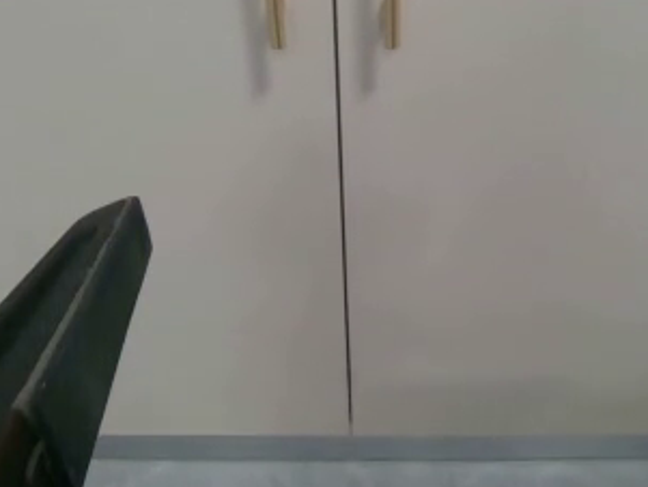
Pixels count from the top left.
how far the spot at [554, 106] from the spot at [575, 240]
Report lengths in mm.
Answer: Approximately 126 millimetres.
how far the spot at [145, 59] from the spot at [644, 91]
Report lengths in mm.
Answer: Approximately 361 millimetres.
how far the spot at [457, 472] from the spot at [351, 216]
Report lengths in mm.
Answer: Approximately 381 millimetres.
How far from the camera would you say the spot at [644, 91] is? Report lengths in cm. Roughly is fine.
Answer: 50 centimetres from the camera.
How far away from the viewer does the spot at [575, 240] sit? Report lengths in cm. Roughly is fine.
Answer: Somewhere near 58 centimetres.
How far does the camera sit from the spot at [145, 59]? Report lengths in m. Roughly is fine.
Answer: The spot at [145, 59] sits about 0.51 metres away.
